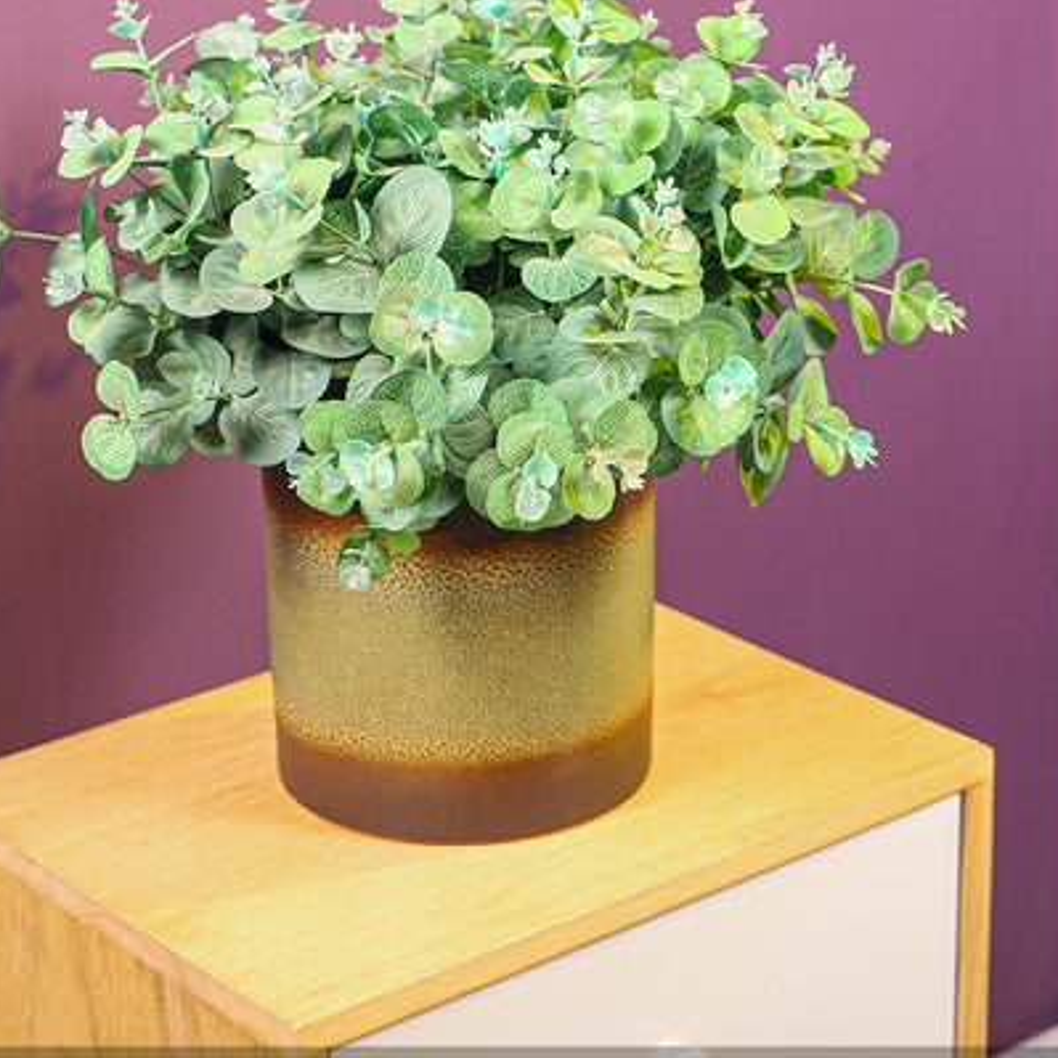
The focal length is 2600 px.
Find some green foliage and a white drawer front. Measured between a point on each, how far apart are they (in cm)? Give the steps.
Green foliage: pixel (470, 255), depth ≈ 91.9 cm
White drawer front: pixel (751, 961), depth ≈ 100.0 cm
Offset across the image ≈ 28.7 cm
Depth offset = 100.0 - 91.9 = 8.1 cm
Total distance = sqrt(offset across the image^2 + depth offset^2) = sqrt(28.7^2 + 8.1^2) = 29.8 cm
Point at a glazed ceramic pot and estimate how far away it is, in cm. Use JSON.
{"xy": [462, 672], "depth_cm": 95.0}
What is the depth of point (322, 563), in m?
0.956
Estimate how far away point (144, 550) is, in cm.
119.8
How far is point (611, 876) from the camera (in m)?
0.957
